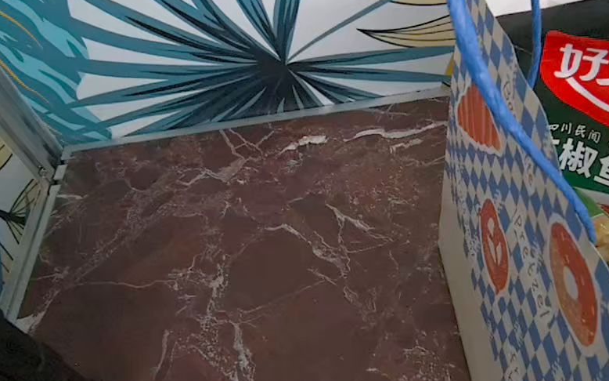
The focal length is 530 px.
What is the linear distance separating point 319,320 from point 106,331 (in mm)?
198

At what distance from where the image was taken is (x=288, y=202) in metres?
0.561

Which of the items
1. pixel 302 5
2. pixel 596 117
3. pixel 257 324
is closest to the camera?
pixel 596 117

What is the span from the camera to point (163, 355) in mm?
490

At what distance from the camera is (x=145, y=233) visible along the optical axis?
1.884ft

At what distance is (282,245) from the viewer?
53.1 centimetres

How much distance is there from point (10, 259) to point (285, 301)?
13.66 inches

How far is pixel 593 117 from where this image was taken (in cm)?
32.2

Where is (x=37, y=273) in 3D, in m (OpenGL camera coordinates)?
(-0.261, -0.077, -0.572)

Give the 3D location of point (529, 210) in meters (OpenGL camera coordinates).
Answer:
(0.092, -0.007, -0.204)

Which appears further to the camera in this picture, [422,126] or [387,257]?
[422,126]

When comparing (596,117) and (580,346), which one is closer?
(580,346)

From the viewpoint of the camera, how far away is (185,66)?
617 millimetres

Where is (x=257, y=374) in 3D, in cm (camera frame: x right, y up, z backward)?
(-3.6, -14.5, -46.1)

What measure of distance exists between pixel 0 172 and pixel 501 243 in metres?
0.592

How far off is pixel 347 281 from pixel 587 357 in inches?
12.83

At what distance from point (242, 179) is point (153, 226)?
0.101m

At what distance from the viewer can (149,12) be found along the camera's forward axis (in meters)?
0.568

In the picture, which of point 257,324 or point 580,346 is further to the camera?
point 257,324

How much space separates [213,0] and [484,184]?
1.277 ft

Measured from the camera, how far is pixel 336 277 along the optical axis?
499mm

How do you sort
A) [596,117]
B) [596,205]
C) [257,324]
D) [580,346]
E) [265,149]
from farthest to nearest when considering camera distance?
1. [265,149]
2. [257,324]
3. [596,205]
4. [596,117]
5. [580,346]

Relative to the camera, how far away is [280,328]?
18.97 inches
